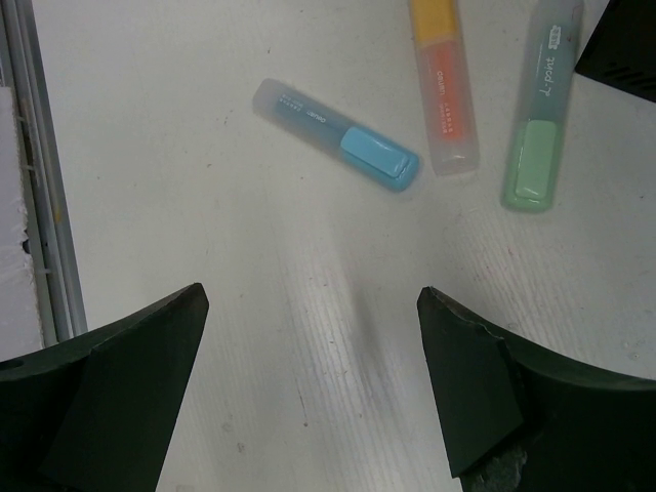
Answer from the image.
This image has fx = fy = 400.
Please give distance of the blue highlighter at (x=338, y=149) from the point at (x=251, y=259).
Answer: roughly 0.091m
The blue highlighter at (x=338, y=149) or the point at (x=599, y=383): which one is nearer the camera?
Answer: the point at (x=599, y=383)
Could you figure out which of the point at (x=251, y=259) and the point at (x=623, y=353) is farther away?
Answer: the point at (x=251, y=259)
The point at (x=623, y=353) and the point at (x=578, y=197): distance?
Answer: roughly 0.081m
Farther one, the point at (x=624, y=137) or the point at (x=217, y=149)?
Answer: the point at (x=217, y=149)
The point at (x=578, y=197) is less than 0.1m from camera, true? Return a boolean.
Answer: false
